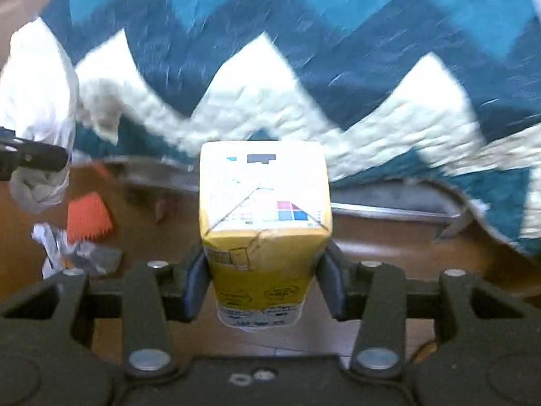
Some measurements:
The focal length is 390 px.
What should the robot do to move the crumpled grey-white wrapper seen at (76, 253) to where the yellow drink carton seen at (263, 219) is? Give the distances along the camera's left/right, up/down and forward/back.
Options: left: 34 cm; up: 15 cm; back: 51 cm | right: 34 cm; up: 15 cm; back: 51 cm | left: 34 cm; down: 15 cm; back: 51 cm | right: 34 cm; down: 15 cm; back: 51 cm
Answer: right: 34 cm; up: 15 cm; back: 51 cm
Given a maximum jaw aperture of 2 cm, is the yellow drink carton seen at (263, 219) too wide to be grasped between the jaws?
Options: Yes | No
Answer: Yes
